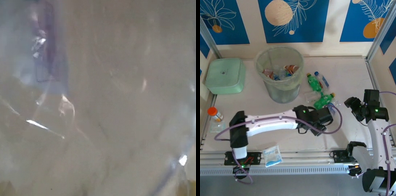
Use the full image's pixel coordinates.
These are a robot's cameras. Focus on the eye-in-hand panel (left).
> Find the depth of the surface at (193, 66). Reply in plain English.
In camera coordinates, the surface at (193, 66) has a depth of 23.4 cm.
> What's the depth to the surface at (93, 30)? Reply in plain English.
The surface at (93, 30) has a depth from the camera of 22.9 cm.
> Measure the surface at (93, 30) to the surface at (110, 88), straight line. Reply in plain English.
The surface at (93, 30) and the surface at (110, 88) are 4.9 cm apart.
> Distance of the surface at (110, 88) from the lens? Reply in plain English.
The surface at (110, 88) is at a depth of 23.2 cm.
